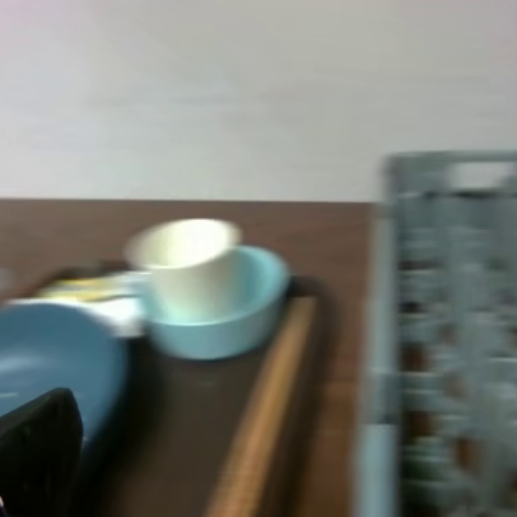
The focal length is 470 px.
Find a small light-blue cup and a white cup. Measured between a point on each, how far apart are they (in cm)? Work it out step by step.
Small light-blue cup: pixel (221, 338), depth ≈ 34.9 cm
White cup: pixel (183, 252), depth ≈ 37.5 cm
Gap across the image ≈ 7.4 cm
Depth gap = 37.5 − 34.9 = 2.6 cm
Straight-line distance = √(gap across the image² + depth gap²) = √(7.4² + 2.6²) = 7.8 cm
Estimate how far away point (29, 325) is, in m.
0.364
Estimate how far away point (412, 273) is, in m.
0.435
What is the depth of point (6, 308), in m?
0.365
